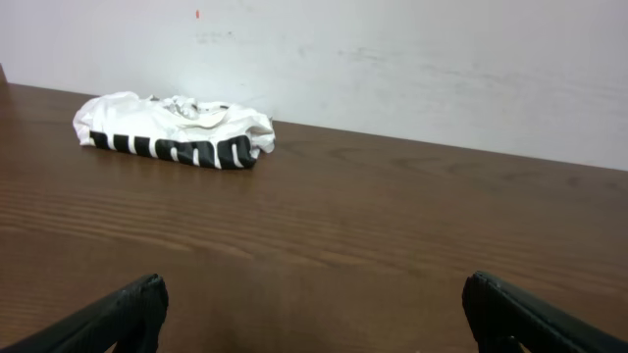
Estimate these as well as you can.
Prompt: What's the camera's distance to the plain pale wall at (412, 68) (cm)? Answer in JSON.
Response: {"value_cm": 55.8}

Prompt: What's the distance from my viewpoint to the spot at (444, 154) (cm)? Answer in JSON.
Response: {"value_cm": 59.7}

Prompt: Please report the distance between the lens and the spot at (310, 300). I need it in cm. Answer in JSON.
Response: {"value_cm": 28.6}

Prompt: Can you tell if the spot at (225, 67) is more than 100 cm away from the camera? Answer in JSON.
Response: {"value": false}

